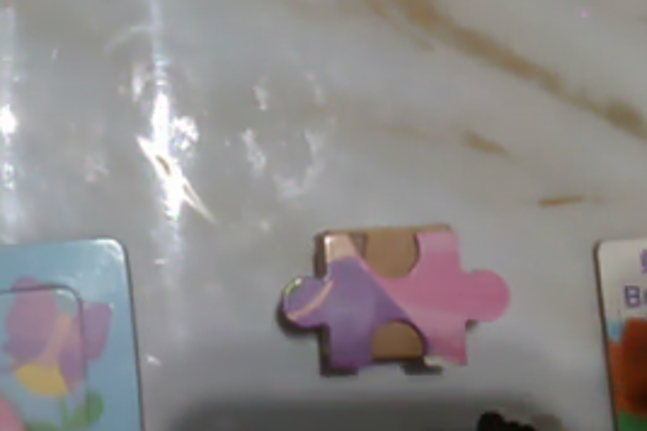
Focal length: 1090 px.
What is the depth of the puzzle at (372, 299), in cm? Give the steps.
True size ≈ 5.2 cm
Edges: (281, 304), (507, 294)
Size in the image = √((507 − 281)² + (304 − 294)²) = 226 px
Depth = focal length × true size / size in the image = 1090 × 5.2 / 226 = 25.1 cm
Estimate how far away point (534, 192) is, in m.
0.285
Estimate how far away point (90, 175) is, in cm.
28.6
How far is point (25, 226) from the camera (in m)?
0.285
